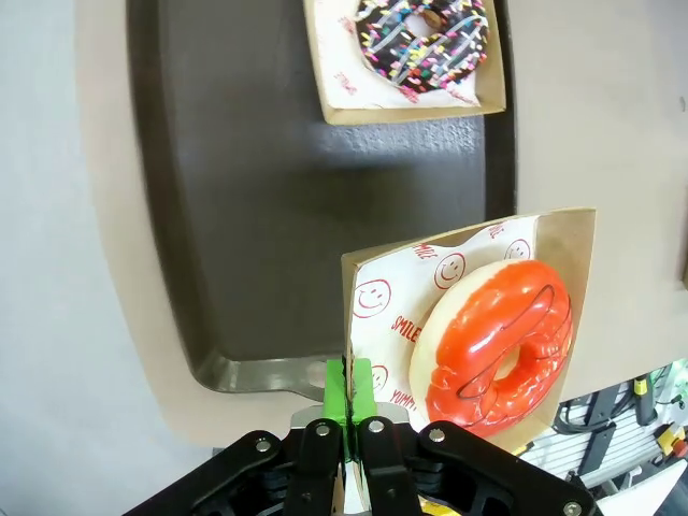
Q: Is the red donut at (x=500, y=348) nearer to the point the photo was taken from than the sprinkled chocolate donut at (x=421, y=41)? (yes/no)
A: Yes
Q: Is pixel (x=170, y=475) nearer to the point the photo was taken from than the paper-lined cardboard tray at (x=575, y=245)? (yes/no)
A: No
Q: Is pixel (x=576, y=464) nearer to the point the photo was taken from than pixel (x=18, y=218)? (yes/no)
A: Yes
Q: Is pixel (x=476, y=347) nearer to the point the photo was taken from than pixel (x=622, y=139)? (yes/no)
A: Yes
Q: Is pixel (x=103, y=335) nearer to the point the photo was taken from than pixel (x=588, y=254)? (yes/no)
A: No
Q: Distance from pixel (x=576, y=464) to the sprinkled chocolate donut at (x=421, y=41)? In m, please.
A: 0.90 metres
